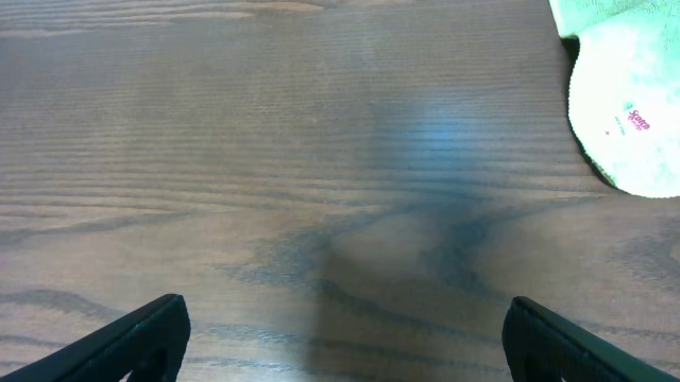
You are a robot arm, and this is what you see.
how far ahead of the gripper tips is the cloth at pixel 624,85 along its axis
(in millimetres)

Still 162 millimetres.

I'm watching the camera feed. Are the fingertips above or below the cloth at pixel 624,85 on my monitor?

In the frame, the fingertips are below the cloth at pixel 624,85.

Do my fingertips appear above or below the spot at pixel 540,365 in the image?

The fingertips appear above the spot at pixel 540,365 in the image.

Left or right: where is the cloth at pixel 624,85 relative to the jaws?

Easy: right.

